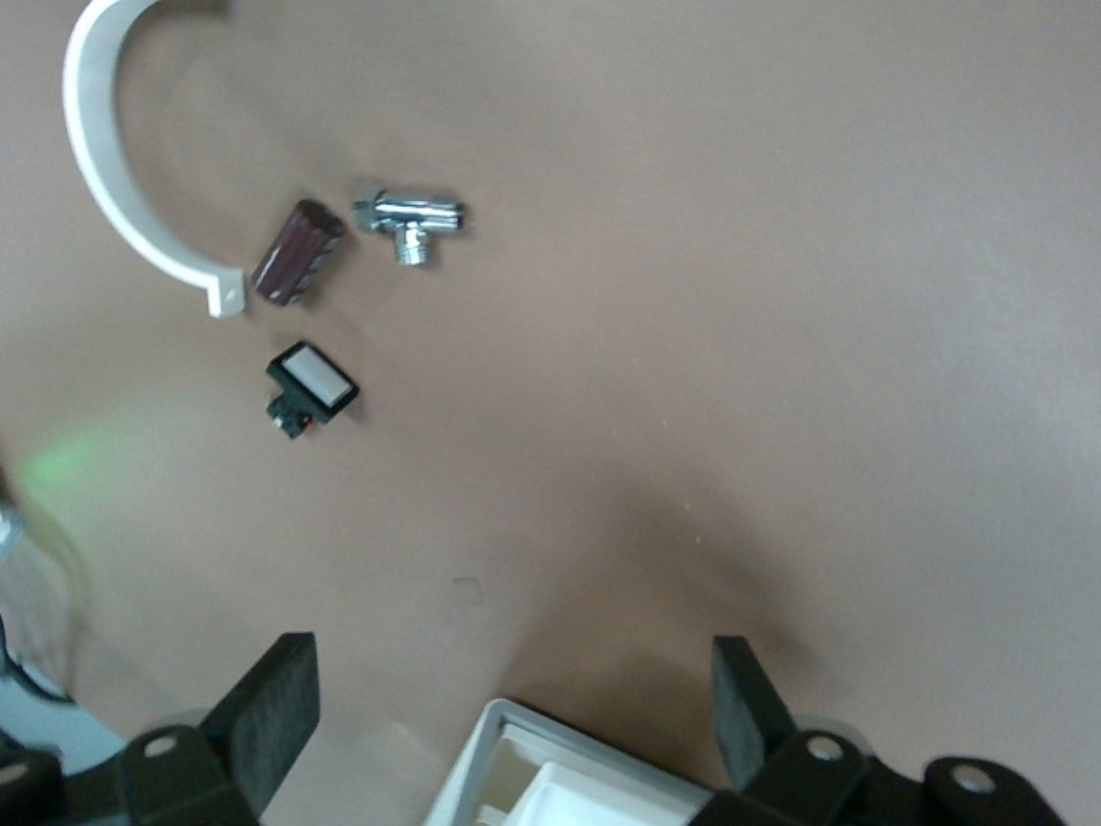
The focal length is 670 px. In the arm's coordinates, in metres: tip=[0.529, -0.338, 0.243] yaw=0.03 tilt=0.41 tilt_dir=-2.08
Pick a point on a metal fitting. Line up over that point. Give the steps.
Metal fitting: pixel (413, 217)
Spot straight below the gripper: (629, 349)
Gap right in the picture ≈ -0.117 m
Gap up in the picture ≈ 0.075 m
Picture right, in the arm's axes = (cos(yaw), sin(yaw)) = (cos(0.03), sin(0.03)) = (1.000, 0.030)
Picture up, in the arm's axes = (-sin(yaw), cos(yaw)) = (-0.030, 1.000)
Move = gap right × picture right + gap up × picture up = -0.117 × (1.000, 0.030) + 0.075 × (-0.030, 1.000) = (-0.119, 0.071) m
Goal = tip + move = (0.529, -0.338) + (-0.119, 0.071) = (0.410, -0.267) m
Distance to move = √((-0.119)² + 0.071²) = 0.139 m
Lined up to begin with (within 0.02 m)? 0.139 ≥ 0.02, so no
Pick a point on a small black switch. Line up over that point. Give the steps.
Small black switch: pixel (312, 388)
Spot straight below the gripper: (629, 349)
Gap right in the picture ≈ -0.194 m
Gap up in the picture ≈ -0.028 m
Picture right, in the arm's axes = (cos(yaw), sin(yaw)) = (cos(0.03), sin(0.03)) = (1.000, 0.030)
Picture up, in the arm's axes = (-sin(yaw), cos(yaw)) = (-0.030, 1.000)
Move = gap right × picture right + gap up × picture up = -0.194 × (1.000, 0.030) + (-0.028) × (-0.030, 1.000) = (-0.193, -0.034) m
Goal = tip + move = (0.529, -0.338) + (-0.193, -0.034) = (0.336, -0.372) m
Distance to move = √((-0.193)² + (-0.034)²) = 0.196 m
Lined up to begin with (within 0.02 m)? 0.196 ≥ 0.02, so no
